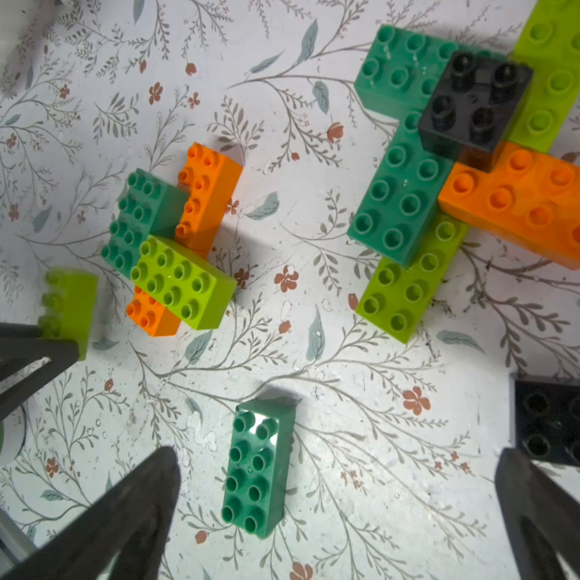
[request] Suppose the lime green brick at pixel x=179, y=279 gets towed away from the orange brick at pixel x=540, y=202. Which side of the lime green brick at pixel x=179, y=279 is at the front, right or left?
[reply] left
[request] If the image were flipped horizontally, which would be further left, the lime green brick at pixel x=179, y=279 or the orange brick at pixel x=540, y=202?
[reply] the orange brick
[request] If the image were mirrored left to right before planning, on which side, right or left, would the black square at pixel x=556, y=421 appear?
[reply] left
